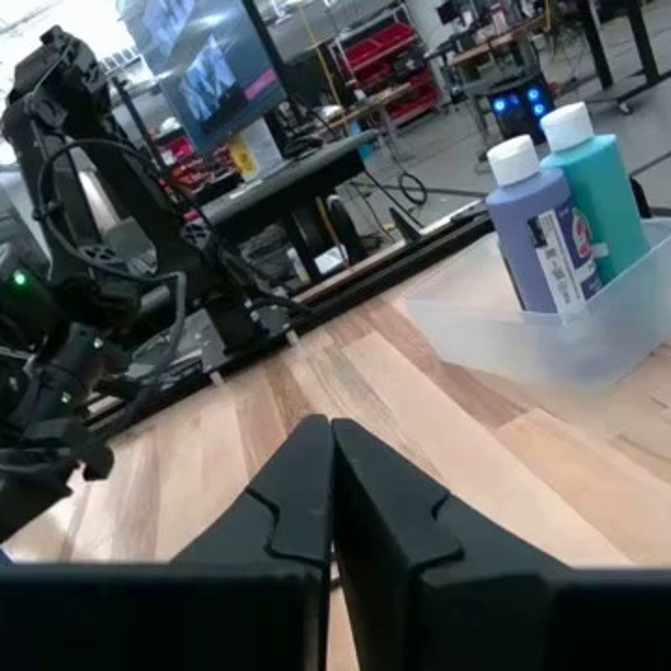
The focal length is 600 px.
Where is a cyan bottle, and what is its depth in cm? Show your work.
Location: (586, 155)
Endpoints: (558, 111), (635, 260)
Size in the image = √((635 − 558)² + (260 − 111)²) = 168 px
Actual size ≈ 11.0 cm
Distance = focal length × actual size / size in the image = 600 × 11.0 / 168 = 39.3 cm
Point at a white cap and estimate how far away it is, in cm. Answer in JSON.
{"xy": [511, 157], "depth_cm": 36.8}
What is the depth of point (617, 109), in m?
4.409
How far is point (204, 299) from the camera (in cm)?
74.2
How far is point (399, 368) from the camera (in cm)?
55.9
